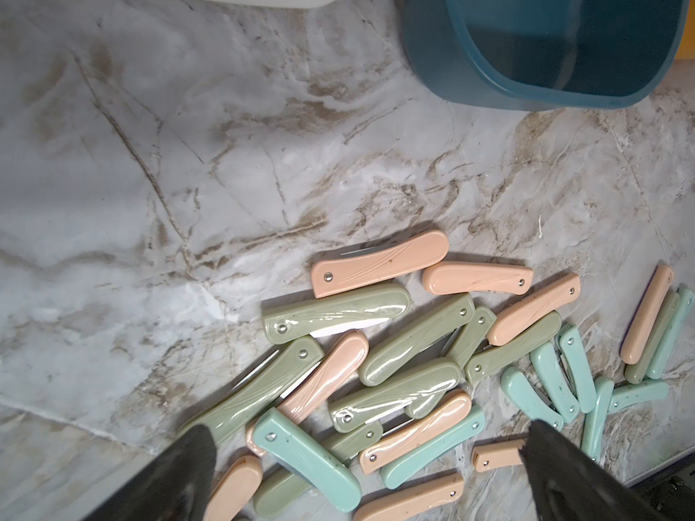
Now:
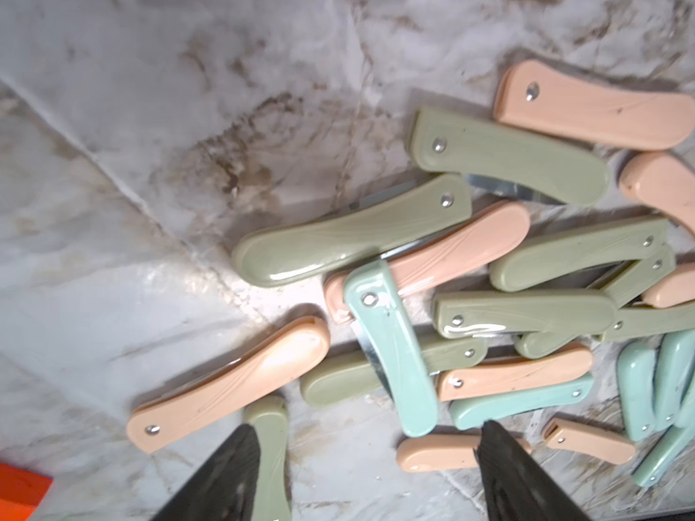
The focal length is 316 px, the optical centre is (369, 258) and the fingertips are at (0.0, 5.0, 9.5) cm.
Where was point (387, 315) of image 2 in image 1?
[287, 441]
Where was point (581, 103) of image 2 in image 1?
[362, 268]
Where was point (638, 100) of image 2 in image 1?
[399, 250]
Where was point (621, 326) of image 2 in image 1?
[481, 367]
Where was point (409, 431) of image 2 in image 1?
[343, 509]
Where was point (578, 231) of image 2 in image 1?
[410, 326]
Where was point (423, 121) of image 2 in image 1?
[266, 320]
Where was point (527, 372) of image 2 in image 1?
[422, 428]
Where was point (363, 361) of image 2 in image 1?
[289, 474]
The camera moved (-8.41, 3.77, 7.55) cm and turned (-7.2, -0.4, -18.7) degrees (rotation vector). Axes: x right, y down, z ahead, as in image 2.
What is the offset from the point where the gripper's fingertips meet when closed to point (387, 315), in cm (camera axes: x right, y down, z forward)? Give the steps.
Match in image 1: (287, 441)
Lens distortion: small
Without the rotation = (287, 441) rotated by (7.2, 0.4, 18.7) degrees = (249, 359)
Disparity in x = 249 - 387 = -138 px
Pixels from centre = 249 - 369 = -120 px
Depth = (focal length · move right - pixels from centre · move ahead) / disparity = (316 · (-8.41) - (-120) · 7.55) / (-138) = (-2657.56 - (-906)) / (-138) = -1751.56 / (-138) = 12.7 cm
Right of the camera ≈ 0.7 cm
Down from the camera ≈ 2.1 cm
From the fingertips = (right, down, depth) - fingertips = (0.7, 2.1, 12.7) - (0.0, 5.0, 9.5) = (0.7, -2.9, 3.2) cm
Between the fingers? no
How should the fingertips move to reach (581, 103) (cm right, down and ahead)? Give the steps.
Match in image 1: (362, 268)
Lens distortion: small
Without the rotation = (362, 268) rotated by (7.2, 0.4, 18.7) degrees = (368, 226)
Disparity in x = 368 - 581 = -213 px
Pixels from centre = 368 - 369 = -1 px
Depth = (focal length · move right - pixels from centre · move ahead) / disparity = (316 · (-8.41) - (-1) · 7.55) / (-213) = (-2657.56 - (-7.55)) / (-213) = -2650.01 / (-213) = 12.4 cm
Right of the camera ≈ 8.3 cm
Down from the camera ≈ -5.7 cm
From the fingertips = (right, down, depth) - fingertips = (8.3, -5.7, 12.4) - (0.0, 5.0, 9.5) = (8.3, -10.7, 2.9) cm
Between the fingers? no
